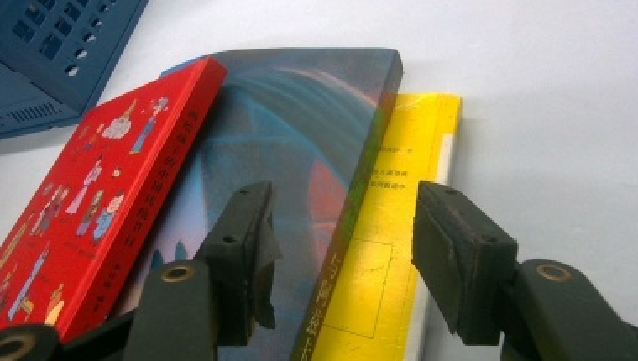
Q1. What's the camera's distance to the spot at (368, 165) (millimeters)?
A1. 146 mm

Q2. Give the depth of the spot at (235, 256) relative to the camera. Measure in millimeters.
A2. 70 mm

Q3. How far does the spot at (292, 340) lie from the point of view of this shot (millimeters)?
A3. 115 mm

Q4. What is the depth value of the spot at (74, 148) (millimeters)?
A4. 242 mm

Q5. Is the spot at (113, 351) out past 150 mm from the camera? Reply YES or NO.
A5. NO

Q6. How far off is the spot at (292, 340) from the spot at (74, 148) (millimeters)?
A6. 215 mm

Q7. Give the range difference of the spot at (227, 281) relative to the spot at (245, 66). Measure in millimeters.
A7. -115 mm

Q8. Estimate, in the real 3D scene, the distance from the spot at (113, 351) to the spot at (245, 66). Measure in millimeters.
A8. 152 mm

